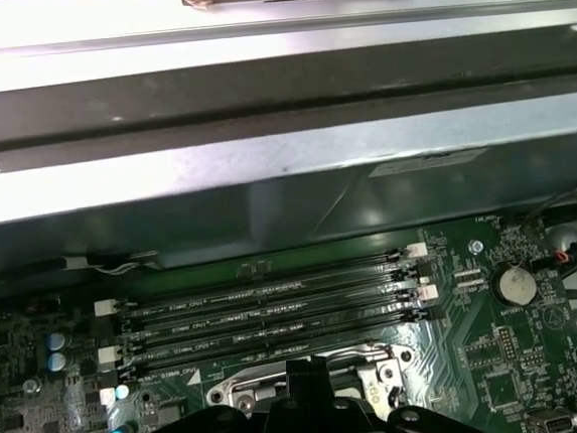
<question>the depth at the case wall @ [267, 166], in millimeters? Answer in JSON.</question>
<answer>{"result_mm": 57}</answer>
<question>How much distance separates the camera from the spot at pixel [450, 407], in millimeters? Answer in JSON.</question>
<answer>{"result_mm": 195}</answer>
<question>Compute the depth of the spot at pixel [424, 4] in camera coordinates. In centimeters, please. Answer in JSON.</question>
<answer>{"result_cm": 26.8}</answer>
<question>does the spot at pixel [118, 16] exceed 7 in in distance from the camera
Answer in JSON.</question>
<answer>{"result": true}</answer>
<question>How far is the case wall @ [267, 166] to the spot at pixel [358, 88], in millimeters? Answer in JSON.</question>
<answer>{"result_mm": 18}</answer>
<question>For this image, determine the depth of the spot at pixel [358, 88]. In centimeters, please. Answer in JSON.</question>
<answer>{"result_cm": 6.0}</answer>
